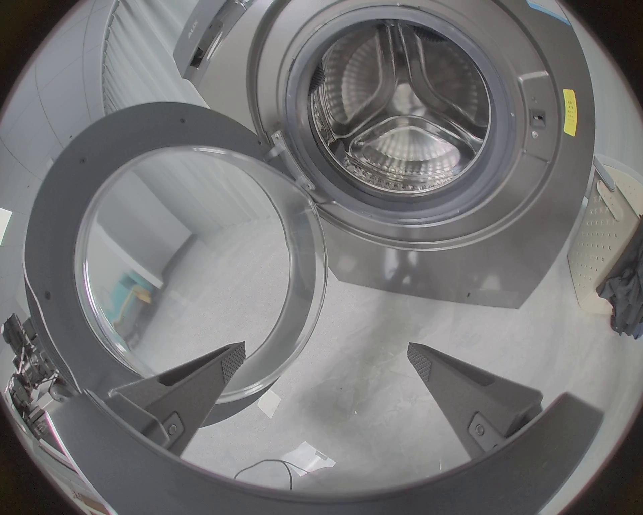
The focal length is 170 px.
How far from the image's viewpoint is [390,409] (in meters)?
0.330

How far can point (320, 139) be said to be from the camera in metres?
0.294

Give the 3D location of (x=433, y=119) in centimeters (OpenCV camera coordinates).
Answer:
(27.9, -34.6, 31.8)

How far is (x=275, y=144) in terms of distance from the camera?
11.11 inches

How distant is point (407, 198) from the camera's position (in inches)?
11.99

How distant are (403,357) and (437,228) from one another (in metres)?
0.348

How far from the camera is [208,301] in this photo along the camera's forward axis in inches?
41.28

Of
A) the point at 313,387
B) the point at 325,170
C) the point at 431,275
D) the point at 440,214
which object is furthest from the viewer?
the point at 313,387

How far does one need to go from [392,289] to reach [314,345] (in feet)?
1.034

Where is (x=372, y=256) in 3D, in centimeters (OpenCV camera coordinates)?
(12.4, -0.2, 42.0)

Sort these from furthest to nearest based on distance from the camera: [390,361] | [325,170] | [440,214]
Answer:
[390,361] > [325,170] > [440,214]

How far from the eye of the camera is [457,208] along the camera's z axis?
21.1cm

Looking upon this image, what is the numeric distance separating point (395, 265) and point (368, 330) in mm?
229

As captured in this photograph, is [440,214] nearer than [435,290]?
Yes

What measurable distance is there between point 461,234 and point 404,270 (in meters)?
0.175

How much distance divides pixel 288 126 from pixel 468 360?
62.9 centimetres

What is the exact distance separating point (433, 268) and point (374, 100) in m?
0.452

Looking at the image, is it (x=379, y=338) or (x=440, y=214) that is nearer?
(x=440, y=214)

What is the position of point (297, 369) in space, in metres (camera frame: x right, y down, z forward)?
(-0.082, 0.376, 0.522)

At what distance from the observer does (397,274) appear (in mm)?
430

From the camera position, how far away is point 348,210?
0.336m

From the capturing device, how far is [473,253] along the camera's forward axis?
0.258 meters
